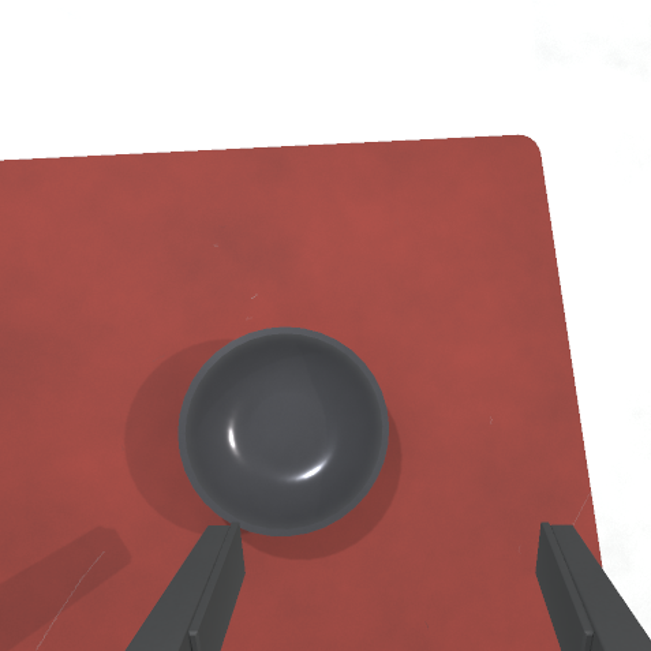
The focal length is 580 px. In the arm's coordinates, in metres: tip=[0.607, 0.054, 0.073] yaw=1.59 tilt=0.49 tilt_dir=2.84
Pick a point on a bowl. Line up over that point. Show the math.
Bowl: at (283, 431)
Spot straight below the gripper: (343, 484)
Offset right in the picture ≈ -0.028 m
Offset up in the picture ≈ 0.025 m
Picture right, in the arm's axes = (cos(yaw), sin(yaw)) = (cos(1.59), sin(1.59)) = (-0.019, 1.000)
Picture up, in the arm's axes = (-sin(yaw), cos(yaw)) = (-1.000, -0.019)
Move = offset right × picture right + offset up × picture up = -0.028 × (-0.019, 1.000) + 0.025 × (-1.000, -0.019) = (-0.024, -0.028) m
Goal = tip + move = (0.607, 0.054) + (-0.024, -0.028) = (0.583, 0.026) m
Distance to move = √((-0.024)² + (-0.028)²) = 0.037 m
Lined up already (within 0.02 m)? 0.037 ≥ 0.02, so no
